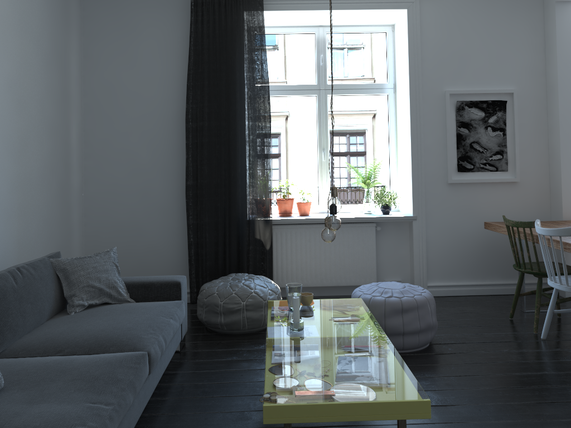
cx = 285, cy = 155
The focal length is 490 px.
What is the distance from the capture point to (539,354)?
3196 mm

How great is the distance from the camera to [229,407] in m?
2.57

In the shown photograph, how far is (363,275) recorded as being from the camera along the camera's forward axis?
4.69 m

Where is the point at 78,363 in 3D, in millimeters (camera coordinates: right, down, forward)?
(-925, 932, 2199)

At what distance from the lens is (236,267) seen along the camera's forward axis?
14.9ft

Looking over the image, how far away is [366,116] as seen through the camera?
520cm

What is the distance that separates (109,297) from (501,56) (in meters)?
4.06

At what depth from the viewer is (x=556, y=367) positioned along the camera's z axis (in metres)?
2.98

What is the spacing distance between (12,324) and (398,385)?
7362 mm

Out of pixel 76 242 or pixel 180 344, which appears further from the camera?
pixel 76 242

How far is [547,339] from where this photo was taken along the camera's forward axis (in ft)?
11.3

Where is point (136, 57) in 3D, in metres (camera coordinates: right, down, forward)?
(-1.42, -0.93, 4.68)

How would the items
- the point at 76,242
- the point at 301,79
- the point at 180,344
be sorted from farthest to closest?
the point at 301,79 > the point at 76,242 > the point at 180,344

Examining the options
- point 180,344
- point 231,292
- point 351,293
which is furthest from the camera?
point 351,293

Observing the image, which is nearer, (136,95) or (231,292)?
(231,292)

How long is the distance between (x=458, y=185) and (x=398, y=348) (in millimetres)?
1981

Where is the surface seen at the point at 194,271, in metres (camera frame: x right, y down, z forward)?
(-0.83, 1.06, 4.50)

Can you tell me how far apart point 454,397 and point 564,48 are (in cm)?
345

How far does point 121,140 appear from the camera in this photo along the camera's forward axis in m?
4.65

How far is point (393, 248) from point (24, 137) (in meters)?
3.36

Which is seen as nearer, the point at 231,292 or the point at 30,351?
the point at 30,351

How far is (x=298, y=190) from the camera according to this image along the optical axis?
5165 mm

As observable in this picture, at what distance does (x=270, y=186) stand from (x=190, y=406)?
2247mm
